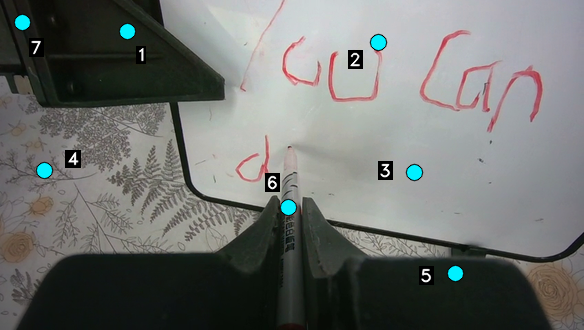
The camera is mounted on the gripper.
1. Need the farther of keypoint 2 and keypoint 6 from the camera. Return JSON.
{"estimate": "keypoint 2"}
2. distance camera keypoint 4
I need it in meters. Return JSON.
{"estimate_m": 0.289}
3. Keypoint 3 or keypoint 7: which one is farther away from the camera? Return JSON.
{"estimate": "keypoint 3"}
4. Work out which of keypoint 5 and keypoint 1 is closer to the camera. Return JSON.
{"estimate": "keypoint 5"}
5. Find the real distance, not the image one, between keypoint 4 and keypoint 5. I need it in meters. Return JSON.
{"estimate_m": 0.368}
